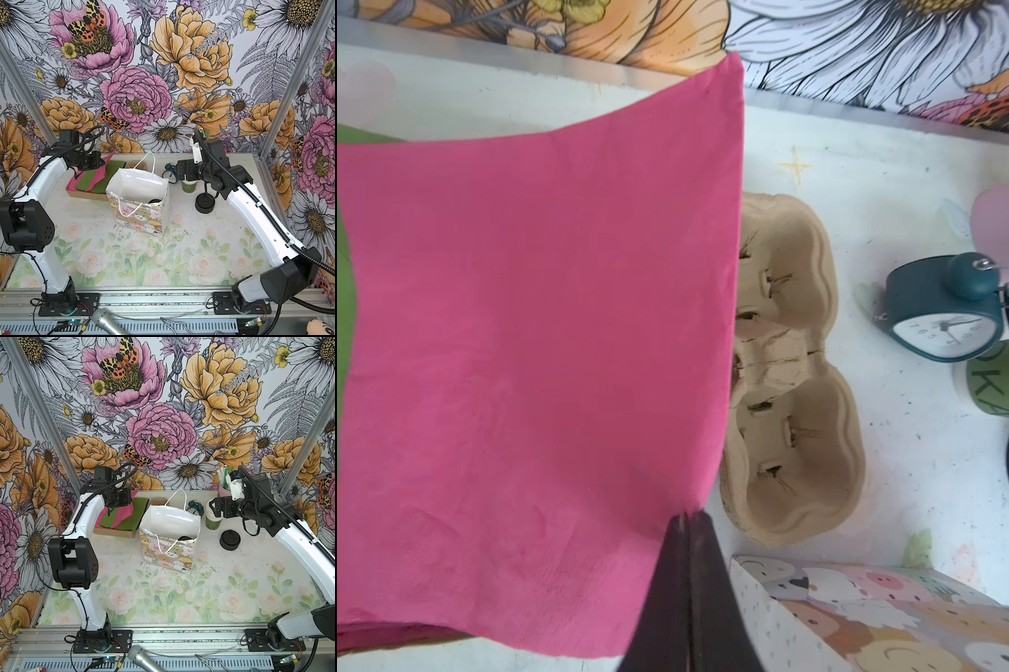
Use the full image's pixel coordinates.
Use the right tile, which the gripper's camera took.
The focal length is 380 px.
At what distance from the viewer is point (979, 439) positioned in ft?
1.228

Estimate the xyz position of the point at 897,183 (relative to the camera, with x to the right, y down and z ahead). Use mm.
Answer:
(236, -150, 379)

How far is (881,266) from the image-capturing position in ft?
1.178

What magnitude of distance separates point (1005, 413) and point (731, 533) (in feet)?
0.911

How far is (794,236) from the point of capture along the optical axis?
0.895 feet

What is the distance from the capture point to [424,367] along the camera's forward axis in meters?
0.174

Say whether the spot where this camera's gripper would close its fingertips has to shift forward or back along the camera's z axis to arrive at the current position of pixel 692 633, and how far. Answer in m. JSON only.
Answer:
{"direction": "back", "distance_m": 0.032}

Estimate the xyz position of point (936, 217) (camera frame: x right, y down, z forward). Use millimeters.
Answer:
(287, -121, 391)

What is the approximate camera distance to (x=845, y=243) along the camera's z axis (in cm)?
34.9

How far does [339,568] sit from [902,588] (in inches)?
13.18

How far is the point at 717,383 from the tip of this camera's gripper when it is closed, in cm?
3.7

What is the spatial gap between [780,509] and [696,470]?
0.176 m

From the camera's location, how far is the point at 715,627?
0.063m

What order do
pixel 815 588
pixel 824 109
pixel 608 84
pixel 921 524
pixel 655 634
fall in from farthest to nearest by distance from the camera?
pixel 824 109 > pixel 921 524 > pixel 608 84 > pixel 815 588 > pixel 655 634

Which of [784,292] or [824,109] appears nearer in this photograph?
[784,292]

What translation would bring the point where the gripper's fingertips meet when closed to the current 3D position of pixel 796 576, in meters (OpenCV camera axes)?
(0.081, 0.106, 0.165)

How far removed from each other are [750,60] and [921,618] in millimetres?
409

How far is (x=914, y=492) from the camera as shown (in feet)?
1.121

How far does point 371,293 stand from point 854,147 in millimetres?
404

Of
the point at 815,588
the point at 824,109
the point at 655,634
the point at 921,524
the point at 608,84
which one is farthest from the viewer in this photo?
the point at 824,109

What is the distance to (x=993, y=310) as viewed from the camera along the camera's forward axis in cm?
27.8

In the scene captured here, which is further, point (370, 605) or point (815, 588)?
point (815, 588)

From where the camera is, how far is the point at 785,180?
33.6 cm

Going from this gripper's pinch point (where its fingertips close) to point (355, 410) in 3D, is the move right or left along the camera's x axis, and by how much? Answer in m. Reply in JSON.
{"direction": "left", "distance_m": 0.150}

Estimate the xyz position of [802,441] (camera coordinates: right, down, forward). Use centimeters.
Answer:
(9.8, 7.4, 28.4)

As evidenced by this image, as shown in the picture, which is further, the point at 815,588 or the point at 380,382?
the point at 815,588

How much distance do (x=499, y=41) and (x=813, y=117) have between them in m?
0.279
